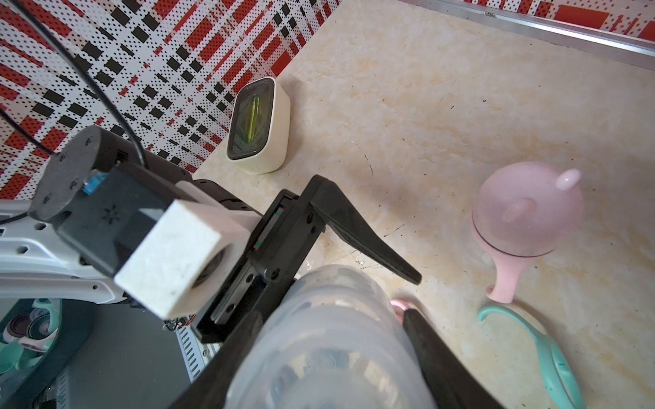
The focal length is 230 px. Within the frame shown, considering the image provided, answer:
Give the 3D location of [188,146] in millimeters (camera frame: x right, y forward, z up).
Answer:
(-393, 635, 141)

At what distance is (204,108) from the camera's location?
60.7 centimetres

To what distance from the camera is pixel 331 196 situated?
0.153 metres

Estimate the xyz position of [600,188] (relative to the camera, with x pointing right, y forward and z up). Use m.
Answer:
(0.349, 0.295, 0.015)

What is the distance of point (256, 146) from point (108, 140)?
1.080 feet

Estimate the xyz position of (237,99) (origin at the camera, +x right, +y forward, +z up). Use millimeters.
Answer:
(-216, 539, 223)

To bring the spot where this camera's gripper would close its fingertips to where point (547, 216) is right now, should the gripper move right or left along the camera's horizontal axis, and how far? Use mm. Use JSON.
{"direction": "right", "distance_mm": 150}

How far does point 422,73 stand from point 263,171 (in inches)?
14.74

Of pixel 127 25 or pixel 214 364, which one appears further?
pixel 127 25

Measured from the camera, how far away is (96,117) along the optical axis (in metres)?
0.484

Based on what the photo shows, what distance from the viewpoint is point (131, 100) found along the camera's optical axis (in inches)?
19.84

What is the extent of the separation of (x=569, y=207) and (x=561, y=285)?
0.640 feet

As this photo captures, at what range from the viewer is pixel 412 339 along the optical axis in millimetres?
83

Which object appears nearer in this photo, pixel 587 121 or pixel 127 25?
pixel 587 121

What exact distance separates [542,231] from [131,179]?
0.241 m

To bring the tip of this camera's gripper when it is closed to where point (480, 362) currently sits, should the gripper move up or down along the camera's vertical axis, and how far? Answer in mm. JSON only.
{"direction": "down", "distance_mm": 137}

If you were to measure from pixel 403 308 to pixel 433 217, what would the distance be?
138mm

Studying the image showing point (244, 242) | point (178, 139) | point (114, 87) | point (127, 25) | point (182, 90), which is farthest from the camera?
point (178, 139)

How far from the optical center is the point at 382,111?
458 millimetres

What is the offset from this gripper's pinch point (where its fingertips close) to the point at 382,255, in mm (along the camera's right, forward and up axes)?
(34, 55, 18)

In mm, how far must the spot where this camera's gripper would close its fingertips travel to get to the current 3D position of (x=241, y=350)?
36

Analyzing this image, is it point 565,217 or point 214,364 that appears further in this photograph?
point 565,217

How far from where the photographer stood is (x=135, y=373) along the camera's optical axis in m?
0.487

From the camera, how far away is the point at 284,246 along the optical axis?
14.5cm

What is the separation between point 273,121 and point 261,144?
5.4cm

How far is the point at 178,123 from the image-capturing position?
0.589m

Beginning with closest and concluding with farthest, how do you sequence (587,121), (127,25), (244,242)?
(244,242) → (587,121) → (127,25)
